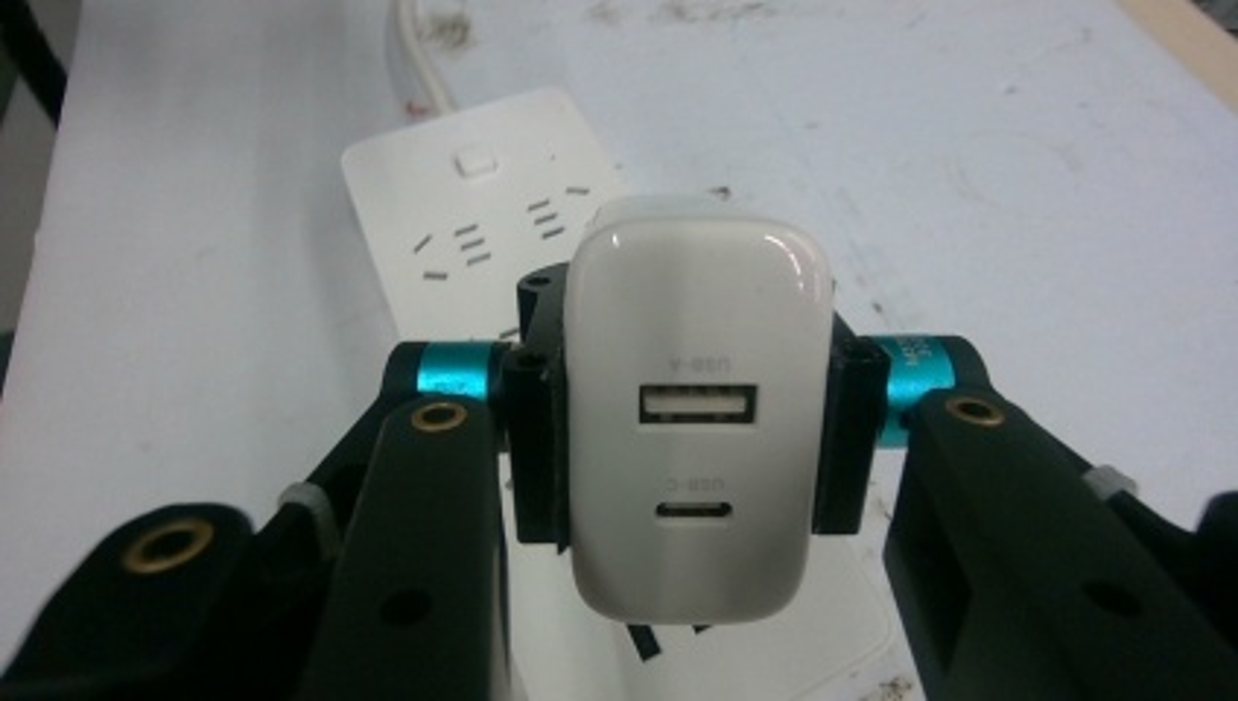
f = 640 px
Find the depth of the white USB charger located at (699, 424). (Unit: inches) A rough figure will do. Estimated at 3 inches.
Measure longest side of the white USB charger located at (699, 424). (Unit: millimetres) Looks like 53 millimetres.
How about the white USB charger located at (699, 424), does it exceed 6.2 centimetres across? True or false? False.
